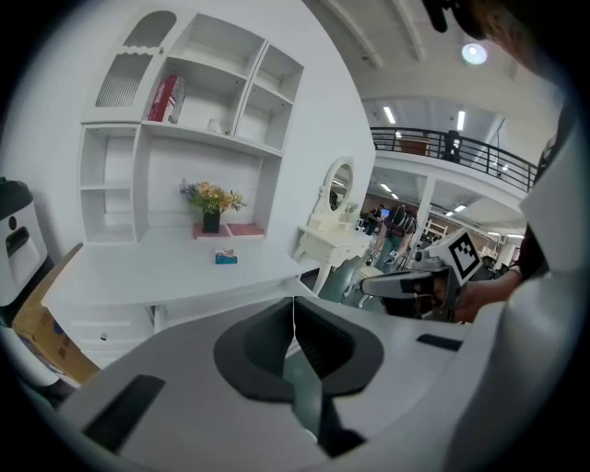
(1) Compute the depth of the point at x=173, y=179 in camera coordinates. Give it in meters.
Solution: It's roughly 0.607 m from the lens.
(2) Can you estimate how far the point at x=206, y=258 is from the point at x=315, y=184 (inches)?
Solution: My estimate is 45.7 in.
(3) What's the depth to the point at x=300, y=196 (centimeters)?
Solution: Maybe 127.1 cm.
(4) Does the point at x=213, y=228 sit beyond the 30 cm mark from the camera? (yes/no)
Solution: yes
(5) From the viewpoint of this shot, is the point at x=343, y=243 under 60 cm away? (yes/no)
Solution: no
